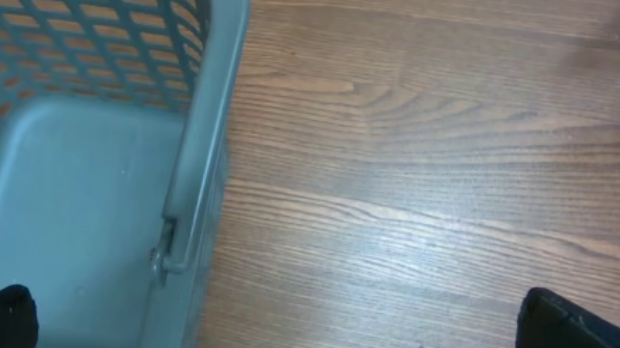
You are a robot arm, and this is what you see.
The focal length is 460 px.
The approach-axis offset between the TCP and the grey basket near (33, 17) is two hundred fifty-six millimetres.
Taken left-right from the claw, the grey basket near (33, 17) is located one hundred sixty-seven millimetres left.
